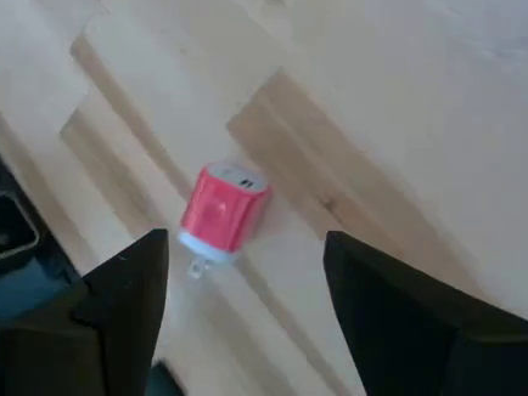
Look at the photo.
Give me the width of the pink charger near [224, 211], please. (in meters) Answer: approx. 0.029 m
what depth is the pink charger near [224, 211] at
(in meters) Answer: approx. 0.161 m
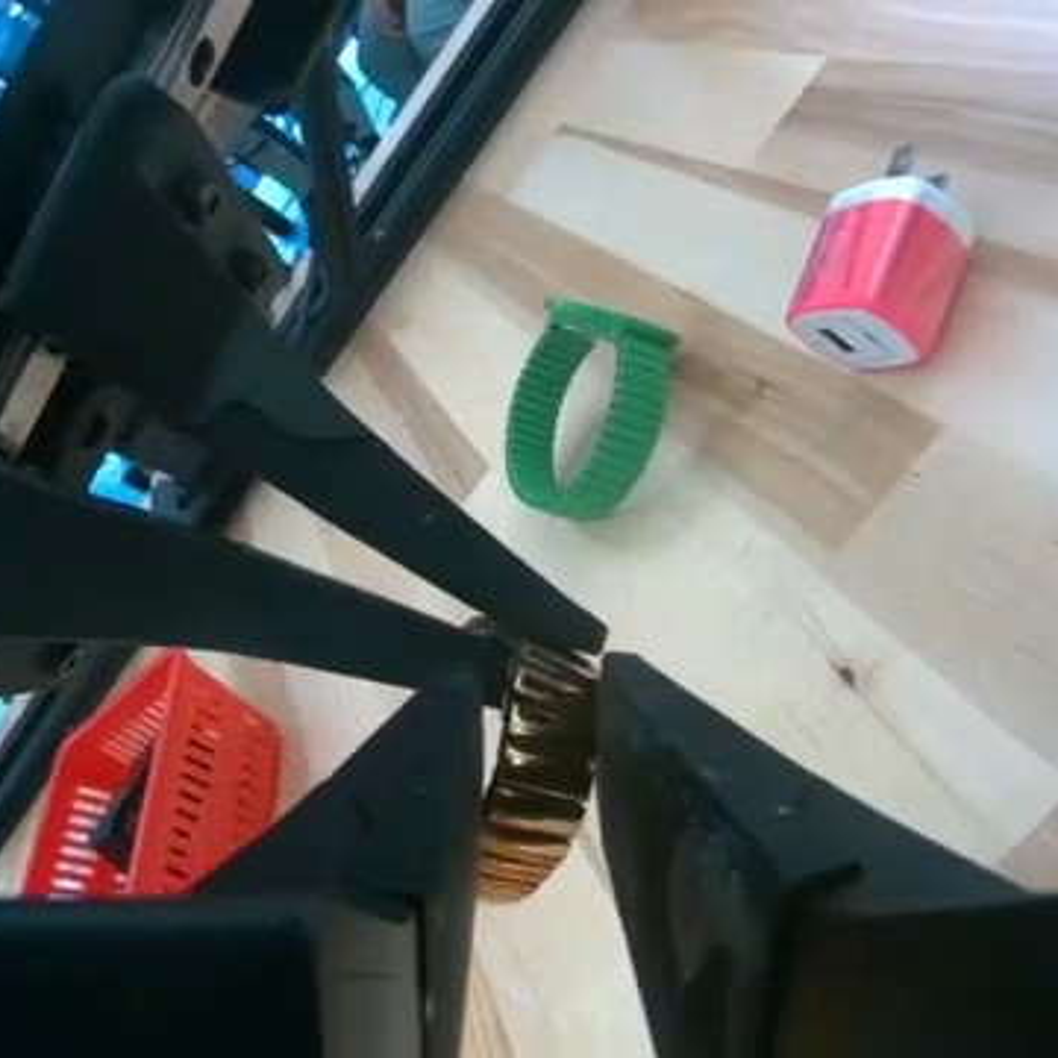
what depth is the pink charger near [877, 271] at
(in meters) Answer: approx. 0.212 m
